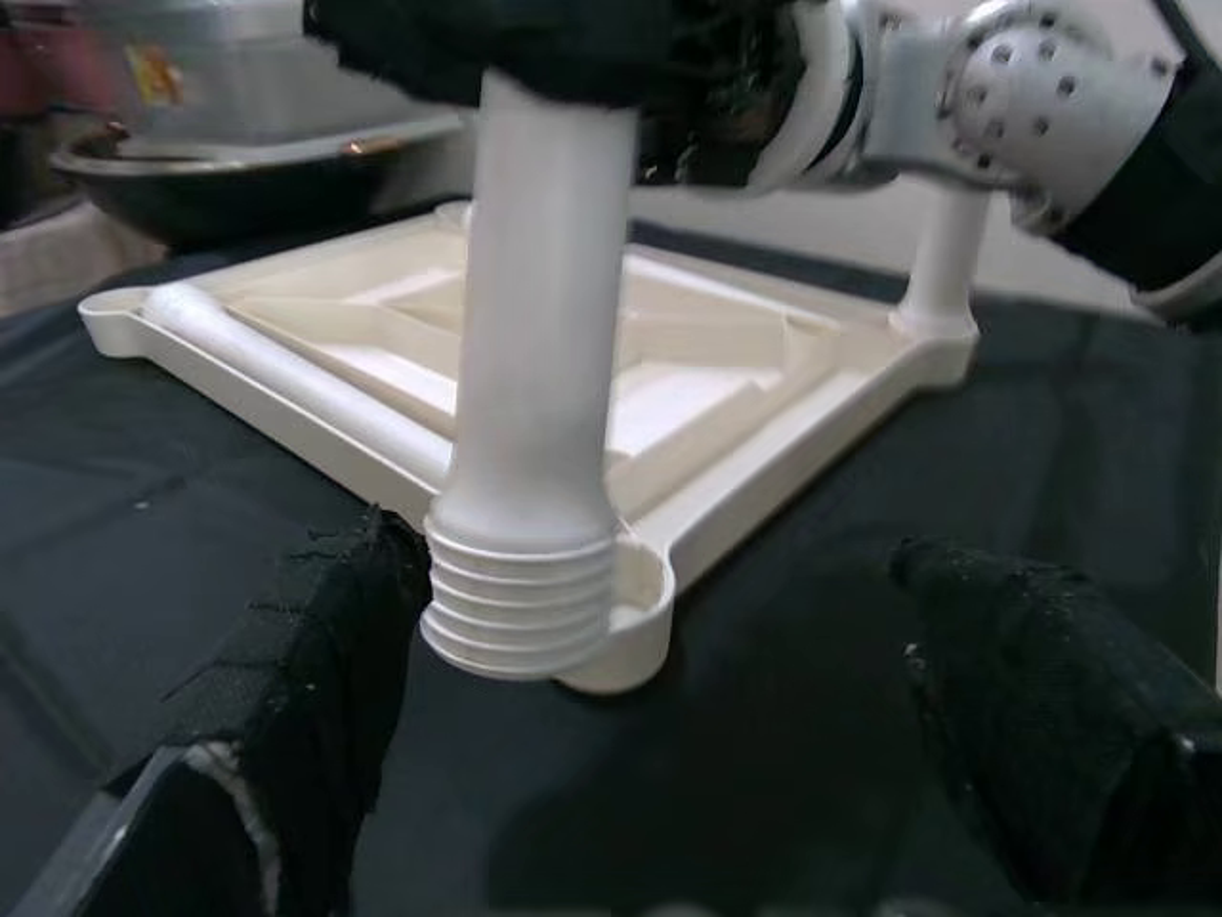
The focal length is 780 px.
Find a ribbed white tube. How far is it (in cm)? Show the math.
Position in the image: (520, 526)
Opposite edges: (514, 677), (542, 99)
Size in the image = sqrt((542 - 514)^2 + (677 - 99)^2) = 579 px
Real size ≈ 13.9 cm
Distance from the camera = focal length * real size / size in the image = 780 * 13.9 / 579 = 18.7 cm
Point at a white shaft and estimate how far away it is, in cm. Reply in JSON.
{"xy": [936, 310], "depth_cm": 48.9}
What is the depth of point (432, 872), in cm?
23.3
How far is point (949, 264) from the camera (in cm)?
48.6
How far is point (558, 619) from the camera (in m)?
0.202
